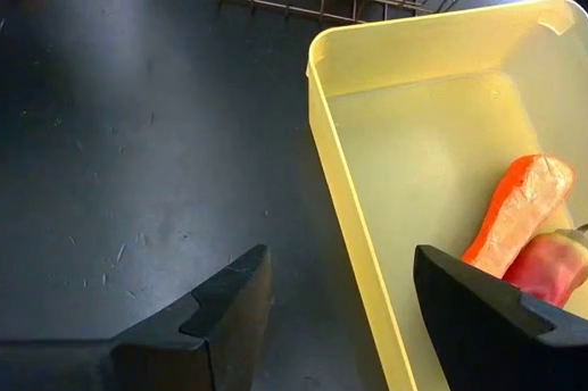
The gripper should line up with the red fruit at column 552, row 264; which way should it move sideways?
right
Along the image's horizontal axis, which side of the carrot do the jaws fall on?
left
